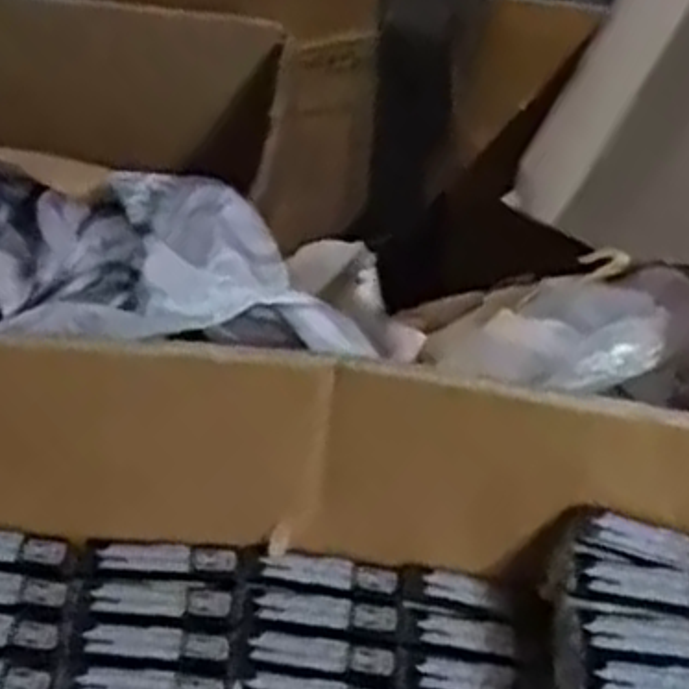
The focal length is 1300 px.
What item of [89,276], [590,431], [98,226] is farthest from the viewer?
[98,226]

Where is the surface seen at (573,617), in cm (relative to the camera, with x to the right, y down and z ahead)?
(9.2, 11.0, 53.5)

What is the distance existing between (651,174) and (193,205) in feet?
1.659

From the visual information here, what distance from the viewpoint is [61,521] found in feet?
1.992

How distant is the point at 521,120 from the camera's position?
45.55 inches

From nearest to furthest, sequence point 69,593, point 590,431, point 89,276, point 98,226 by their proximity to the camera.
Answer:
point 590,431 → point 69,593 → point 89,276 → point 98,226

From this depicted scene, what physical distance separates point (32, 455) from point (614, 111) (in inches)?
24.95

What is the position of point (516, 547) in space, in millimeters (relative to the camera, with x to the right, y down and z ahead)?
(77, 90, 590)

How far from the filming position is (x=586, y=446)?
1.781ft

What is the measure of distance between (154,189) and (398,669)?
31.9 centimetres

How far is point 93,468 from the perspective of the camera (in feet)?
1.907

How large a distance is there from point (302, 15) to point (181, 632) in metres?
0.822

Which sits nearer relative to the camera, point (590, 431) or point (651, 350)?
point (590, 431)

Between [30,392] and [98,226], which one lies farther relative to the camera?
[98,226]

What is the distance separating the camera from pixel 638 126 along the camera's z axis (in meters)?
1.053

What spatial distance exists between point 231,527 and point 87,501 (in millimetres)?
67

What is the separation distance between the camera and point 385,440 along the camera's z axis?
56.3cm

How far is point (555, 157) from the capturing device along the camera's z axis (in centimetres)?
108.2

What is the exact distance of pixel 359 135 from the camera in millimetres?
1415

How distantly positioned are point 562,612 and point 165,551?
18.4 centimetres

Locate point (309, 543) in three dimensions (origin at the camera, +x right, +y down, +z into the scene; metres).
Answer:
(-0.016, 0.091, 0.601)

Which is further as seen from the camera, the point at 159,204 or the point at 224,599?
the point at 159,204

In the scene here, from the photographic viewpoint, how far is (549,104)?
44.60 inches
